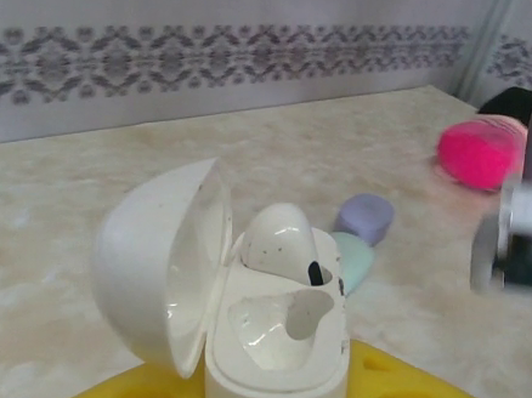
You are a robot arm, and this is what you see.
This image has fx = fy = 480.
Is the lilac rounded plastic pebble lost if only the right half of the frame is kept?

no

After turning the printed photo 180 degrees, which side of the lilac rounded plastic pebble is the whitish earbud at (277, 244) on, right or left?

right

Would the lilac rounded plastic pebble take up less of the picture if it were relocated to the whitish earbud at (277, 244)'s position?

no

